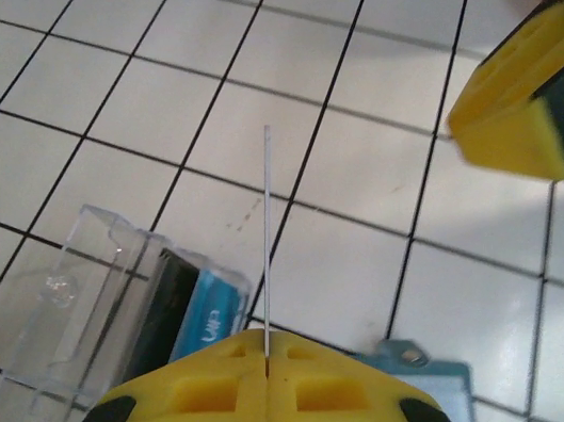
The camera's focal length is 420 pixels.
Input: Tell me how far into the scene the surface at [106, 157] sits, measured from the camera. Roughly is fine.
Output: Around 37 cm.
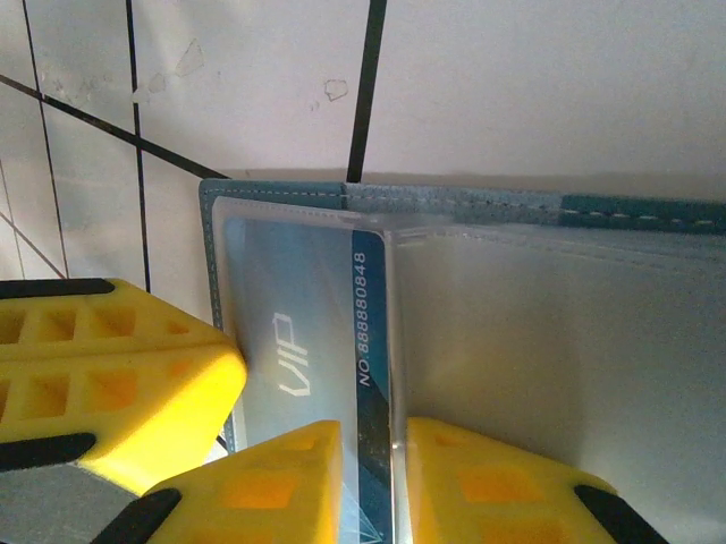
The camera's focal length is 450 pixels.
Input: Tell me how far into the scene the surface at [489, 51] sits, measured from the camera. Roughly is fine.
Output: Around 7 cm.
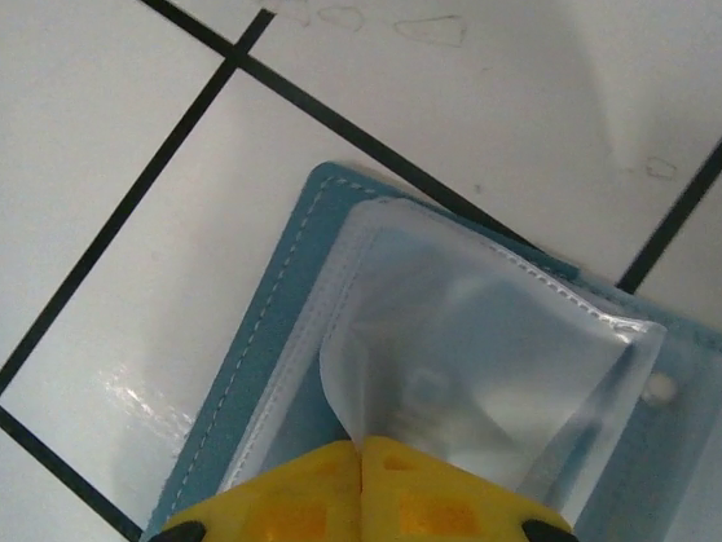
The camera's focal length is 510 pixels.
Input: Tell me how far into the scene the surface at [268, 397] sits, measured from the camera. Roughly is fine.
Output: Around 11 cm.
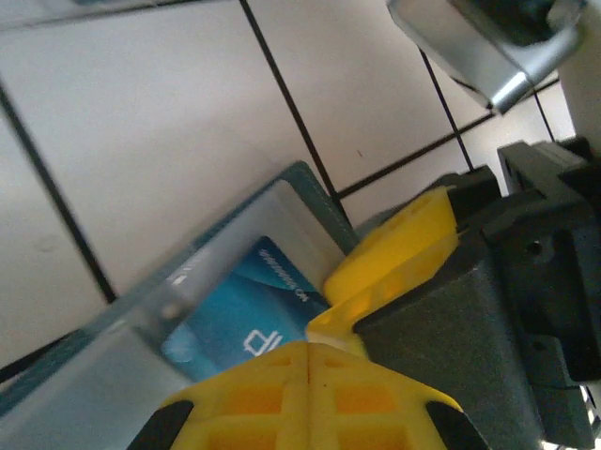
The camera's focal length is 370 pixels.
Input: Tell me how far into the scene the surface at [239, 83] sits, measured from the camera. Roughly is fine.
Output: Around 16 cm.
